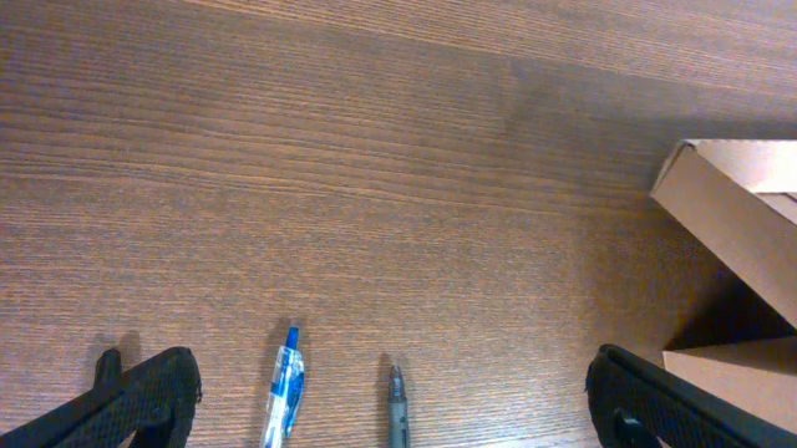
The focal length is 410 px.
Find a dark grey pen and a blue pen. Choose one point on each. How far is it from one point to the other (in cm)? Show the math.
Dark grey pen: pixel (396, 398), depth ≈ 21.7 cm
Blue pen: pixel (289, 368), depth ≈ 20.4 cm
Offset across the image ≈ 5.8 cm
Depth offset = 21.7 - 20.4 = 1.3 cm
Straight-line distance = √(offset across the image² + depth offset²) = √(5.8² + 1.3²) = 5.9 cm
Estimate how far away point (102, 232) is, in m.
0.202
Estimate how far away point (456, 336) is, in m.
0.233
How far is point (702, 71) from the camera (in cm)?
30.0
